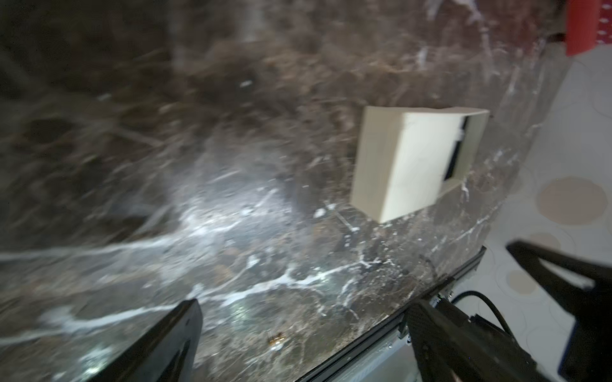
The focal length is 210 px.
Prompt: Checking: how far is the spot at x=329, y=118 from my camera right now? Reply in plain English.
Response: Close to 0.15 m.

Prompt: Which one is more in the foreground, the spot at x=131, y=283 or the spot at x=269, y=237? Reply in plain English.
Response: Should be the spot at x=131, y=283.

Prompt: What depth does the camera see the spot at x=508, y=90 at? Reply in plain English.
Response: It's 0.30 m away.

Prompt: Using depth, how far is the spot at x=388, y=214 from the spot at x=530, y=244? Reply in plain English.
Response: That's roughly 0.12 m.

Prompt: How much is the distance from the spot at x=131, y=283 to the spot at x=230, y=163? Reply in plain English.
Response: About 0.08 m apart.

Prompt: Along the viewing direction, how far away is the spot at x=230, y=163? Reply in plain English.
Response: About 0.12 m from the camera.

